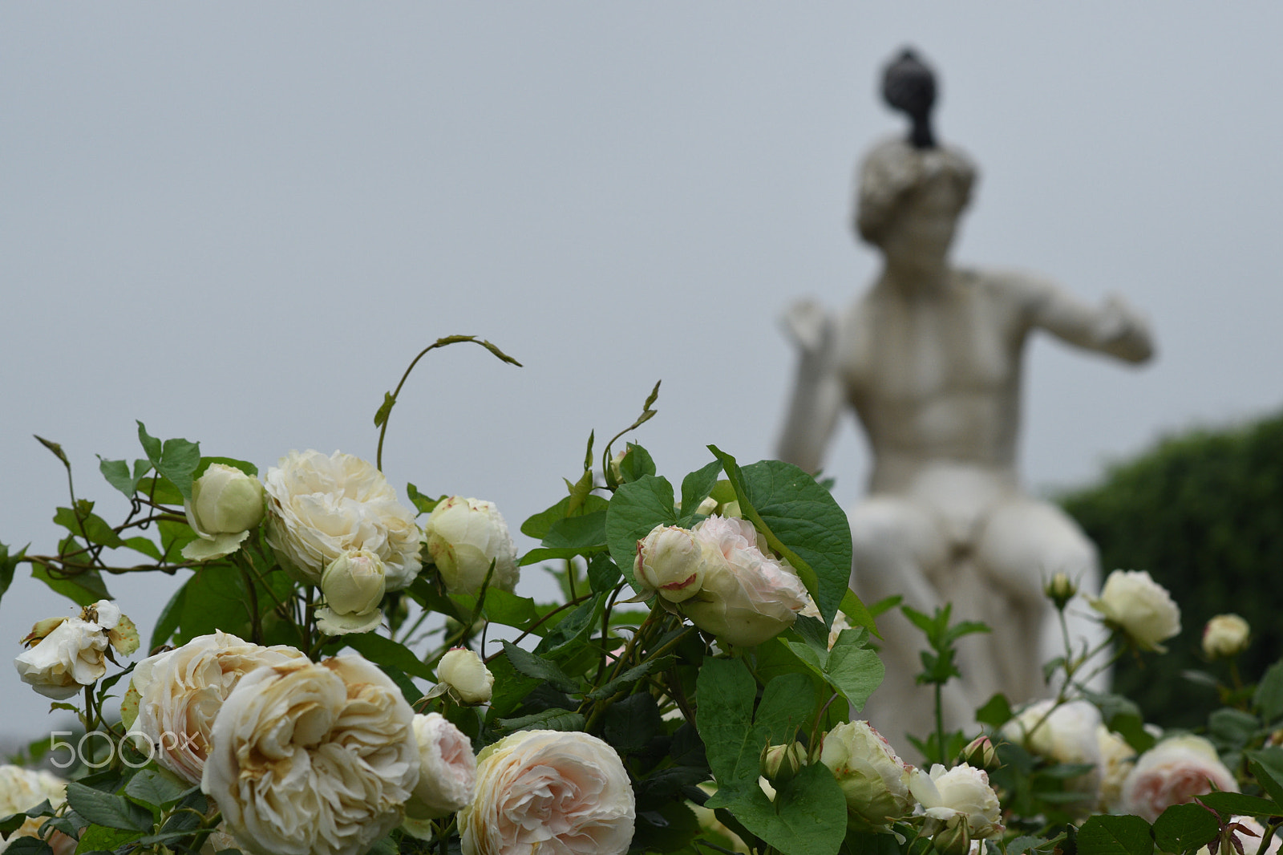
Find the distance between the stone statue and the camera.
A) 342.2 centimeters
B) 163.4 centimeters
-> A
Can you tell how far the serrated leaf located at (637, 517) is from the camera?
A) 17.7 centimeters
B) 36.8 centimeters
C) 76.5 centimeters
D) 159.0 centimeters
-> C
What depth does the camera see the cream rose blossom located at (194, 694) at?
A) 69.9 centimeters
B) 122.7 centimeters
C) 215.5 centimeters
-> A
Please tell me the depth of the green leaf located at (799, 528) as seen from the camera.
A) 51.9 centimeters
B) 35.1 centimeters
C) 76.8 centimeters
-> C
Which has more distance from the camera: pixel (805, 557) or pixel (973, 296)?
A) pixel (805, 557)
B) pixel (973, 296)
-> B
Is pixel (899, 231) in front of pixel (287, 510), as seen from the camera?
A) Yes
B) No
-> B
